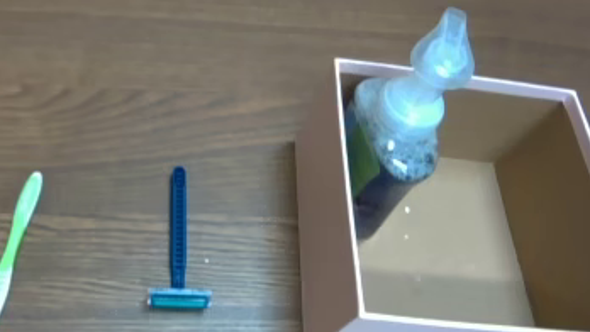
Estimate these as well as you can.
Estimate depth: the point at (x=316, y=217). 40 centimeters.
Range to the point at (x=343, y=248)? 34 centimeters.
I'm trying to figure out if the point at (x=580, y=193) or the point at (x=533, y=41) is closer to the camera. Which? The point at (x=580, y=193).
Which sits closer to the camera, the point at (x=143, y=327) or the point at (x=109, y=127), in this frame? The point at (x=143, y=327).
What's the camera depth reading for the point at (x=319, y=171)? 40 centimeters.
